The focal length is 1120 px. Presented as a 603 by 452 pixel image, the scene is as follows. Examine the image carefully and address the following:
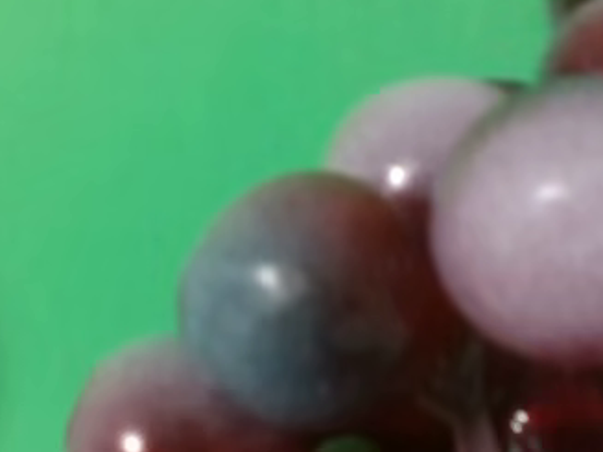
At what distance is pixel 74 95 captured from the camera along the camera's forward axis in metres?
0.199

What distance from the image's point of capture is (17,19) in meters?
0.201

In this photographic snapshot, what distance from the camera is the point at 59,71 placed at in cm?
20.0

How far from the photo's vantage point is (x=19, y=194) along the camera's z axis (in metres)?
0.199

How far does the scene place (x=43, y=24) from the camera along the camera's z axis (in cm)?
20.1

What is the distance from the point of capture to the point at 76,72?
199mm

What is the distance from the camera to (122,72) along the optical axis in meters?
0.198

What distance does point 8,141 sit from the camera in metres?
0.200
